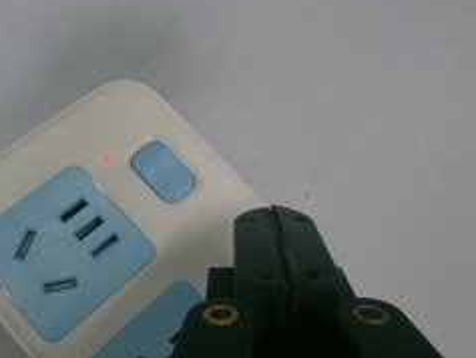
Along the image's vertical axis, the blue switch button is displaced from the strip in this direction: down.
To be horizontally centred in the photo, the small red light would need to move right.
